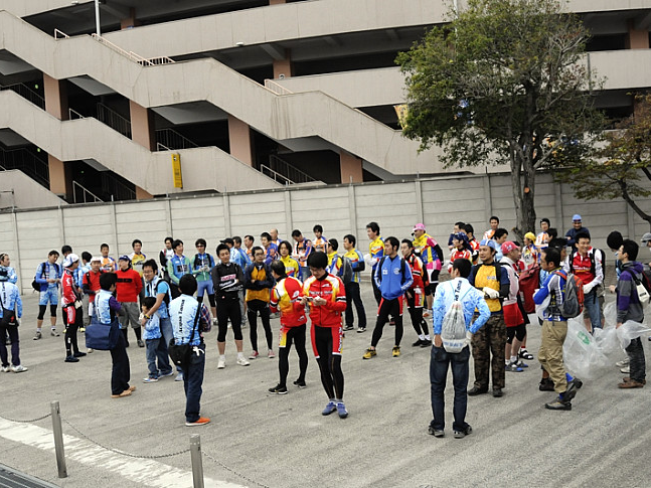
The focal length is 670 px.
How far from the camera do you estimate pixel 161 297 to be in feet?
33.7

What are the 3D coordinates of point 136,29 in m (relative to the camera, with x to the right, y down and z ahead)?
(-8.45, -9.57, 30.11)

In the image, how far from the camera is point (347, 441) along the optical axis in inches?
280

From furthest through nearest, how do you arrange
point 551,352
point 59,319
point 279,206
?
point 279,206 → point 59,319 → point 551,352

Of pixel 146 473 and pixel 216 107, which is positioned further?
pixel 216 107

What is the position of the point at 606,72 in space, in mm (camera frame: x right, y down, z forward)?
(10896, -6640, 25768)

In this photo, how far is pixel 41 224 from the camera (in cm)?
2606

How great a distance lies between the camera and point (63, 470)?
6.64 m

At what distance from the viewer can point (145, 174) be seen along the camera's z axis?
28.7 meters

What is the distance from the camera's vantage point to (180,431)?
789 centimetres

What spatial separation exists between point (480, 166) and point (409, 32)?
7.42 meters

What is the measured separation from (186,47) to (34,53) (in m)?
7.31

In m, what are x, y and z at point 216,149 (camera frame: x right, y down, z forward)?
(-4.42, -3.85, 27.38)

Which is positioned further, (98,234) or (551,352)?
(98,234)

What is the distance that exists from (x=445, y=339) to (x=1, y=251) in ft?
79.3

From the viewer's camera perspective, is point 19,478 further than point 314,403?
No

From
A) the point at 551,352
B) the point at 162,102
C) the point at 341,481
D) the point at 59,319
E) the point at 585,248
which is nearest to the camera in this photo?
the point at 341,481

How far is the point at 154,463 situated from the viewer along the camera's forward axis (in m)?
6.80

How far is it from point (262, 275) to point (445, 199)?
11.2 metres

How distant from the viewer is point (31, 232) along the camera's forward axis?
26208 mm

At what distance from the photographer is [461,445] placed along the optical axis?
264 inches

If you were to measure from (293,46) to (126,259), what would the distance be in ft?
62.9

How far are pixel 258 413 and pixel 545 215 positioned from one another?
14814mm
